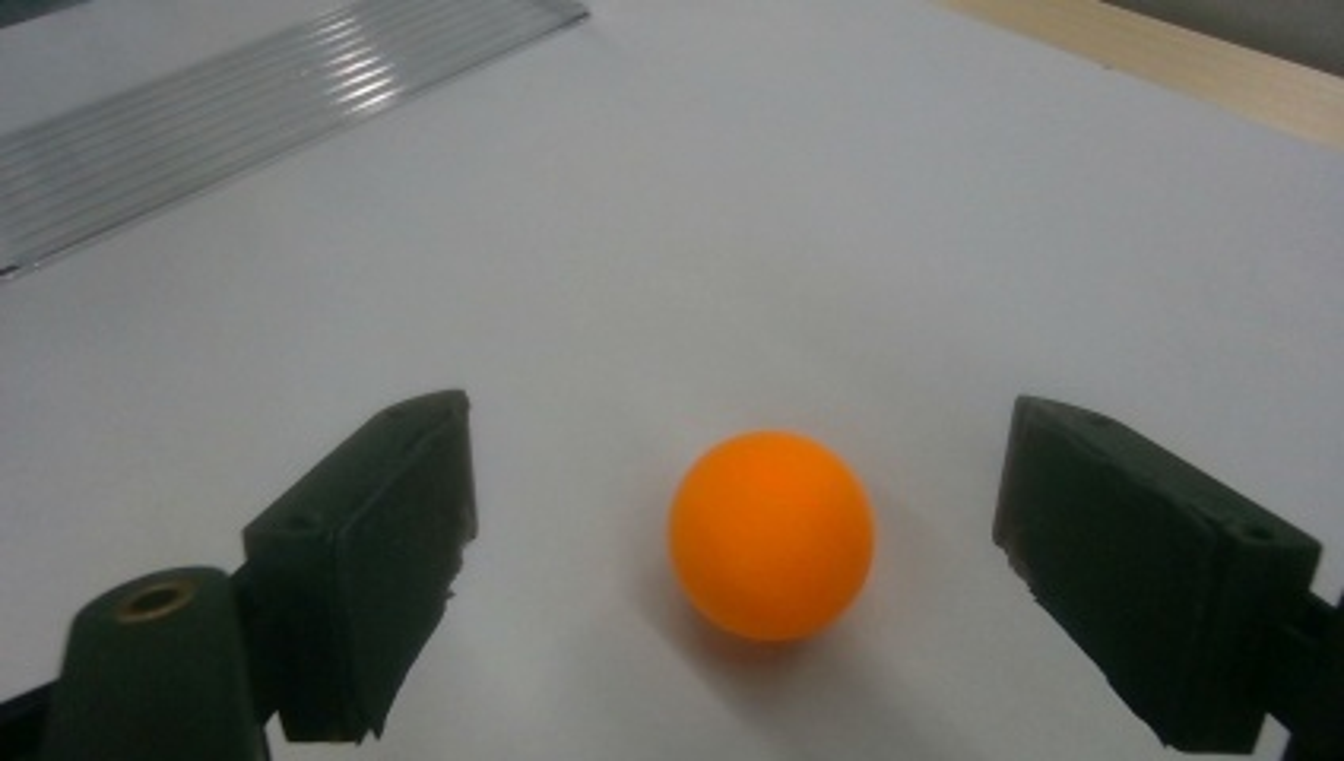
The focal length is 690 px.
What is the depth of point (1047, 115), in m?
0.253
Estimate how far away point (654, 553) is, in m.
0.160
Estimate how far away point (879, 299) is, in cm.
20.3
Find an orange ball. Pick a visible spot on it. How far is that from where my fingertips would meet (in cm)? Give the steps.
Where the fingertips would meet: at (725, 420), depth: about 11.2 cm
Orange ball: at (771, 515), depth: about 12.5 cm
Ahead = object depth - fingertip depth = 12.5 - 11.2 = 1.3 cm
Right of the fingertips: about 0.9 cm
Down from the fingertips: about 1.8 cm
Total distance = sqrt(ahead^2 + right^2 + down^2) = sqrt(1.3^2 + 0.9^2 + 1.8^2) = 2.4 cm
